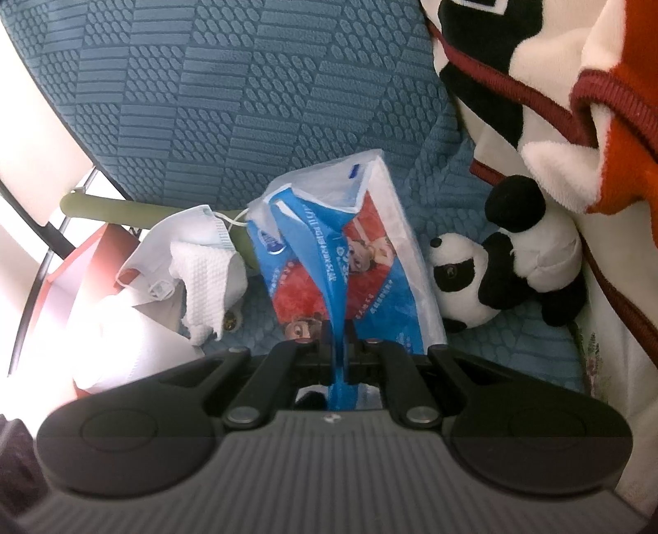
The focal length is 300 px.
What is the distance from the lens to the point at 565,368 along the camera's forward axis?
0.14 meters

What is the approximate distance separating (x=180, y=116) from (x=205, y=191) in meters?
0.09

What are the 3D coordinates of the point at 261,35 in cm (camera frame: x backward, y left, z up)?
(-19.6, 5.9, 17.8)

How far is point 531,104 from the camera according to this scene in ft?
0.35

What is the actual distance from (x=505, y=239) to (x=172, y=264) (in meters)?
0.29

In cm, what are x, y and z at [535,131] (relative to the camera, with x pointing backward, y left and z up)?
(-12.2, -10.3, 6.3)

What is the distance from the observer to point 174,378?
6.9 centimetres

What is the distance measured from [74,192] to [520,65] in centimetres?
48.8

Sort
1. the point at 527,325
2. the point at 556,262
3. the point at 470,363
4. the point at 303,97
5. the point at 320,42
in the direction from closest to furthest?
the point at 470,363 → the point at 556,262 → the point at 527,325 → the point at 320,42 → the point at 303,97

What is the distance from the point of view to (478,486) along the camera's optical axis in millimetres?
34

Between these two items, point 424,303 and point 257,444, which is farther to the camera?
point 424,303

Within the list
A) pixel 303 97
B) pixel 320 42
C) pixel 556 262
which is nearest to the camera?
pixel 556 262

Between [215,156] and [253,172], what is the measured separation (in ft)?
0.14

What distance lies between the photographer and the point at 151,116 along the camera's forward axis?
0.776ft

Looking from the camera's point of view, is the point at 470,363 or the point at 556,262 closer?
the point at 470,363

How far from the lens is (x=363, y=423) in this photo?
5.4 cm

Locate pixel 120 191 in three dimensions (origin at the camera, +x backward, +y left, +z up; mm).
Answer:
(-300, 260, 77)

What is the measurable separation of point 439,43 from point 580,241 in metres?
0.18

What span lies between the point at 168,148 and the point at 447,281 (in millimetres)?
280

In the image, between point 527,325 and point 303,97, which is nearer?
point 527,325

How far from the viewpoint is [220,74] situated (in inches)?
8.60

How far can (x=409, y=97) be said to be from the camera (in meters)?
0.24

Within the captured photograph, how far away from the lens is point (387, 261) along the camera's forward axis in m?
0.14
